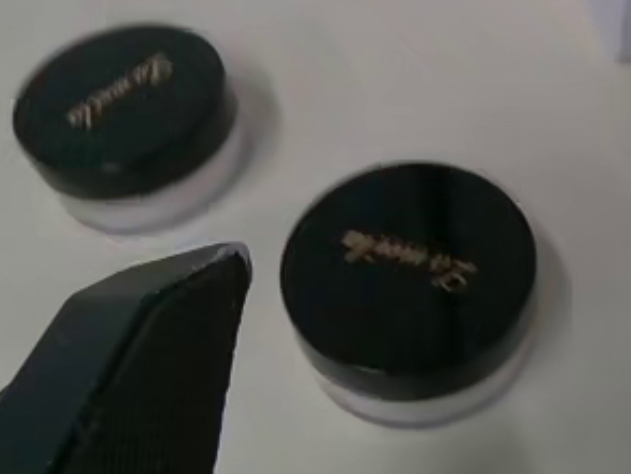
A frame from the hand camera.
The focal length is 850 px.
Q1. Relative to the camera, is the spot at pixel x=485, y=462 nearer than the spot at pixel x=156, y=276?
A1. No.

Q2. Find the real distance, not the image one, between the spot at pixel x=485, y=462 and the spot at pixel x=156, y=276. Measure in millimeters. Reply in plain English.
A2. Straight-line distance, the spot at pixel x=485, y=462 to the spot at pixel x=156, y=276: 106 millimeters.

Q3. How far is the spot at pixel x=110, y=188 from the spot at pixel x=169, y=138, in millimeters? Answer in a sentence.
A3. The spot at pixel x=110, y=188 and the spot at pixel x=169, y=138 sit about 18 millimeters from each other.

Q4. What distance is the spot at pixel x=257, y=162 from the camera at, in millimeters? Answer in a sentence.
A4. The distance from the camera to the spot at pixel x=257, y=162 is 232 millimeters.

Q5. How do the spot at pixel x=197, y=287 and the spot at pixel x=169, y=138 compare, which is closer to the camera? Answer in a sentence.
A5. In this photo, of the spot at pixel x=197, y=287 and the spot at pixel x=169, y=138, the one closer to the camera is the spot at pixel x=197, y=287.

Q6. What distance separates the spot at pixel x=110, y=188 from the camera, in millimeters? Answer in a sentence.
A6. Relative to the camera, the spot at pixel x=110, y=188 sits at a depth of 214 millimeters.

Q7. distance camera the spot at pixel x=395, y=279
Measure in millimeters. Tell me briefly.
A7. The depth of the spot at pixel x=395, y=279 is 175 millimeters.

